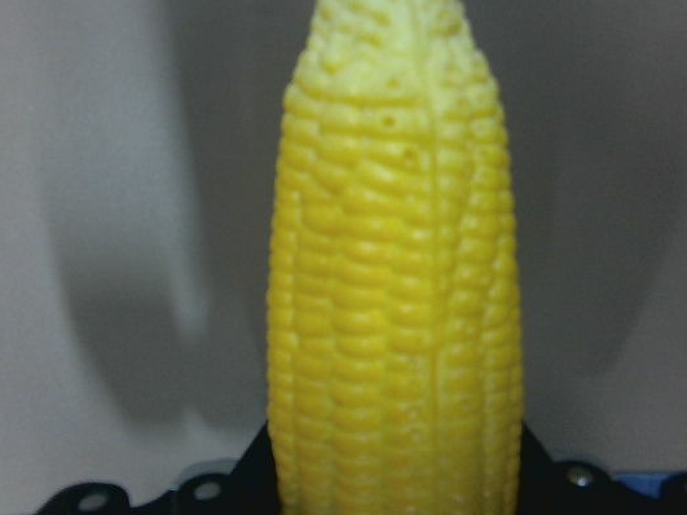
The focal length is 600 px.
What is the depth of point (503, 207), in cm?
9.8
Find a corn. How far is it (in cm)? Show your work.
Position in the image: (395, 408)
Edges: (276, 204), (512, 204)
Apparent size = 512 - 276 = 236 px
Actual size: about 4.0 cm
Distance = focal length * actual size / apparent size = 600 * 4.0 / 236 = 10.2 cm
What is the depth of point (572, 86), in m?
0.14
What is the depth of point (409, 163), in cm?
9.1
